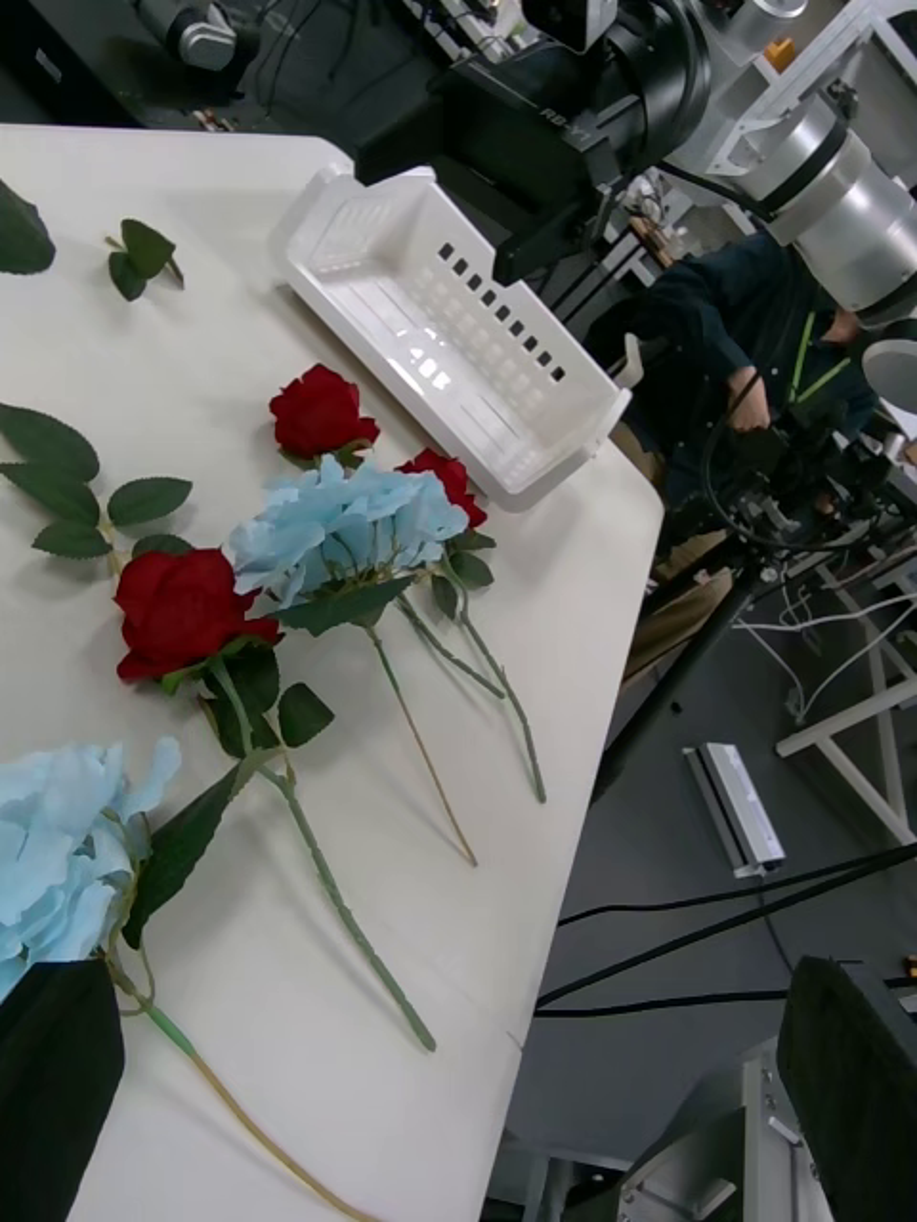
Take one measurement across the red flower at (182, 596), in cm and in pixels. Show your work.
Actual span: about 5.9 cm
Opposite edges: (172, 557), (201, 660)
Span in pixels = sqrt((201 - 172)^2 + (660 - 557)^2) = 107 px
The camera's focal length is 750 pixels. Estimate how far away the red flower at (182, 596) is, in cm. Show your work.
Distance = focal length * actual span / span in pixels = 750 * 5.9 / 107 = 41.4 cm
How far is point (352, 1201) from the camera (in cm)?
34.7
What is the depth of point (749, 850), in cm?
208.4
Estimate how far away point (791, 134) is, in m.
0.48
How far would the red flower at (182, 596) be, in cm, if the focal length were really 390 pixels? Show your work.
Distance = focal length * actual span / span in pixels = 390 * 5.9 / 107 = 21.5 cm
